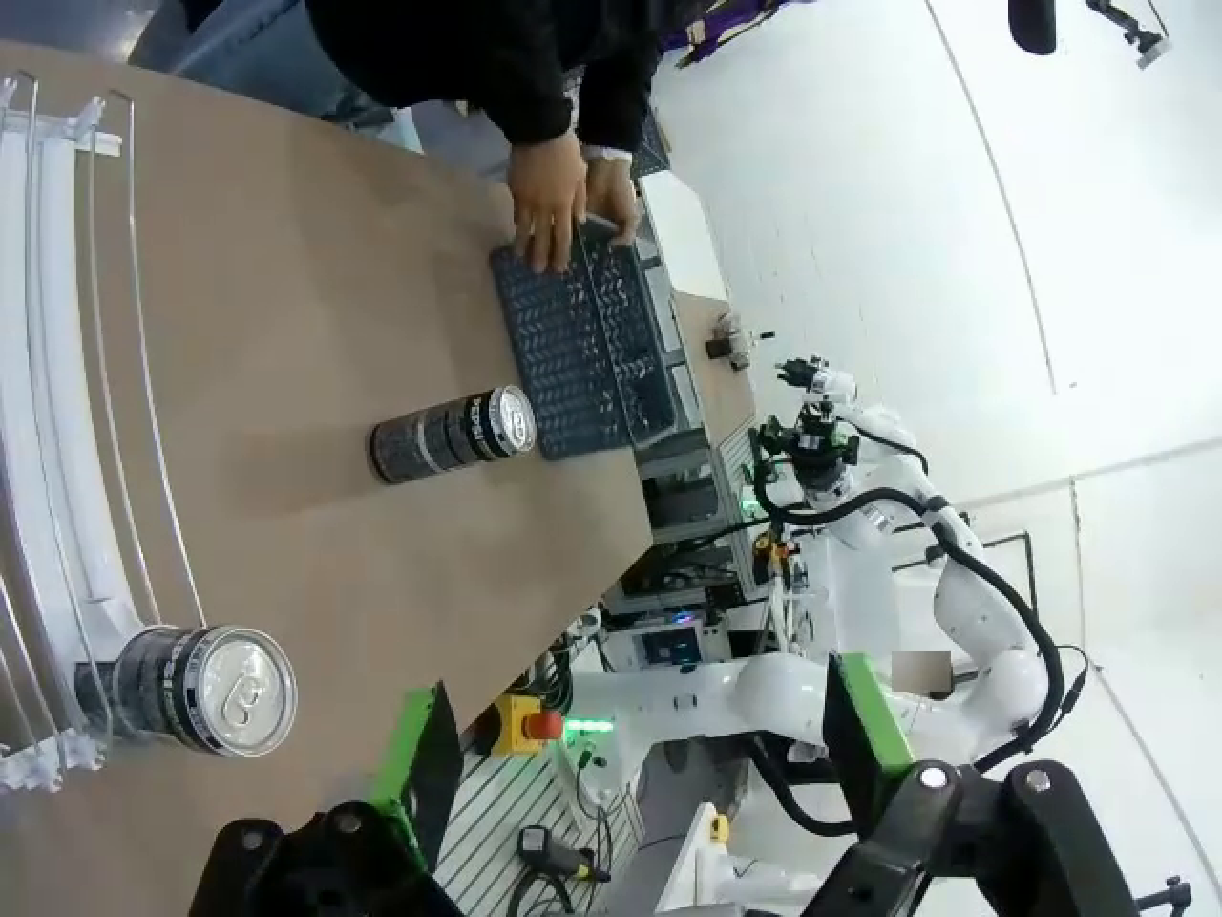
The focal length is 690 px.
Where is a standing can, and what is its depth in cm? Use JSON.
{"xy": [447, 434], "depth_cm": 53.8}
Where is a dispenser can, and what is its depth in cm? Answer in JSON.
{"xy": [191, 688], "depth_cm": 22.9}
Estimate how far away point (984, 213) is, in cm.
373.9
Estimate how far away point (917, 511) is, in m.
1.03
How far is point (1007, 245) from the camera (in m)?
3.72
